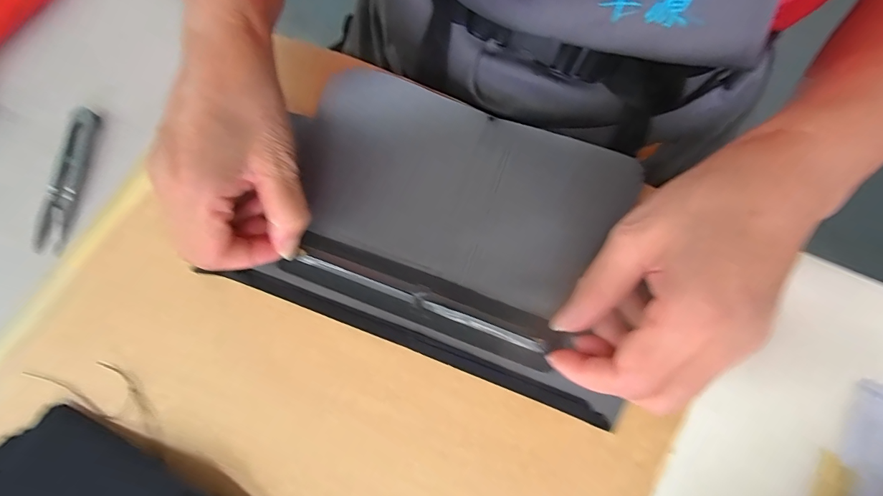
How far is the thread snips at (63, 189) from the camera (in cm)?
27.5
